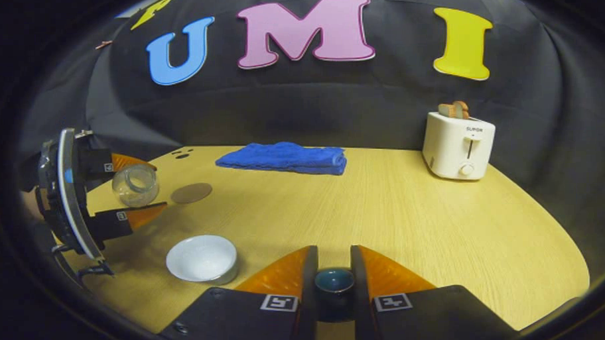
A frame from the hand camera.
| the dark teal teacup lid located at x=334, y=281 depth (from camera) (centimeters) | 10.1 |
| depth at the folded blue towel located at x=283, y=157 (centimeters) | 54.4 |
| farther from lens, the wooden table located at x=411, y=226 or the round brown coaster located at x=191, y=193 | round brown coaster |
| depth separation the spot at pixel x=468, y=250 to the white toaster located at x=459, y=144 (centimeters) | 14.9 |
